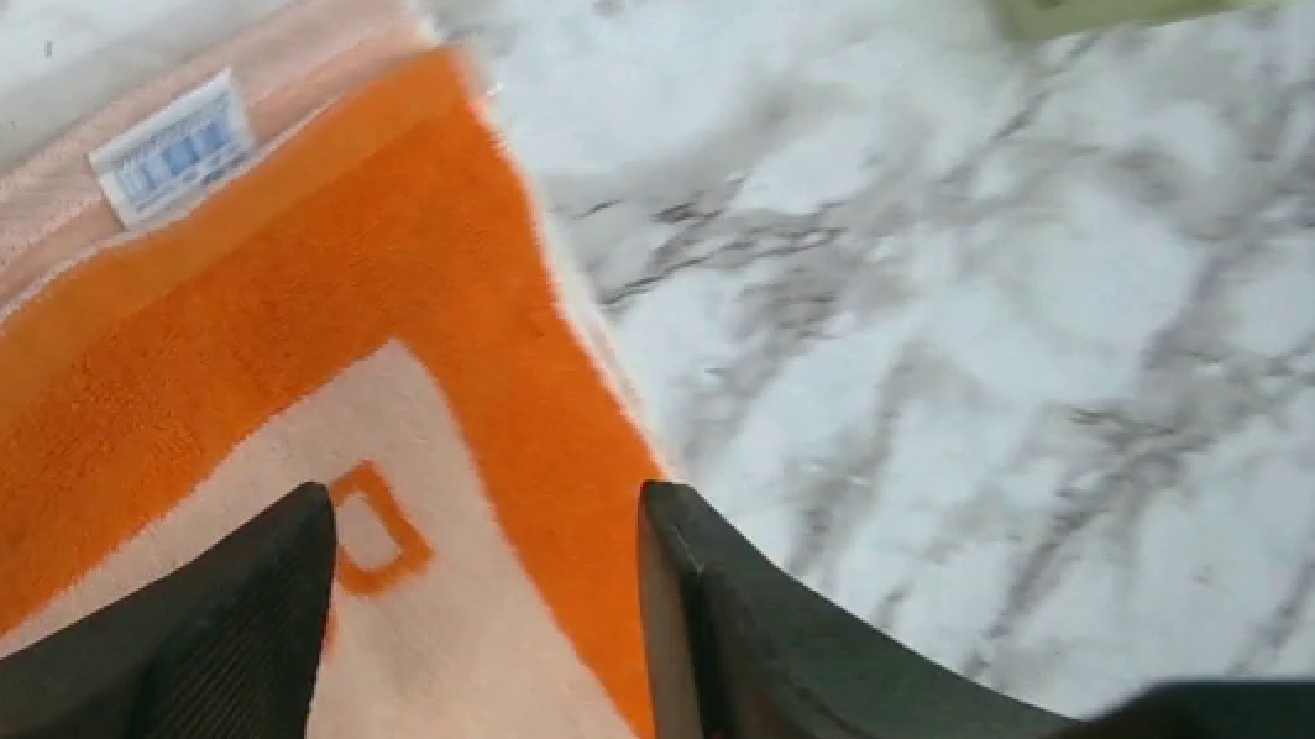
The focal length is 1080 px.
Tell me the width of the small white tag in the real world. In centimeters, please. Number only. 1.8
What length does the small white tag have? In centimeters, please. Number only. 3.3
What's the length of the vector from the small white tag near (189,147) to the towel near (253,302)? In centimeters, please. Number only. 3.4
